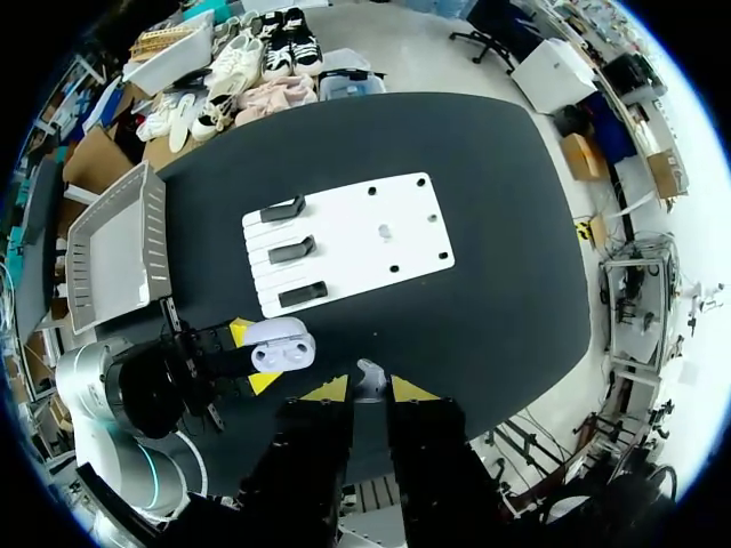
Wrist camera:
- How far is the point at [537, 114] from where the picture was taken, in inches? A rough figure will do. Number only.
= 50
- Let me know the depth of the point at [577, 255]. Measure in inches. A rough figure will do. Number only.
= 16
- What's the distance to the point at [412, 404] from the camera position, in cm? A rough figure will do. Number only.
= 9
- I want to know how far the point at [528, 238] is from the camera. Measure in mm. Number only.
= 391
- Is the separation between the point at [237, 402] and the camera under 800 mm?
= Yep.
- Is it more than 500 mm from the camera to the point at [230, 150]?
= Nope.
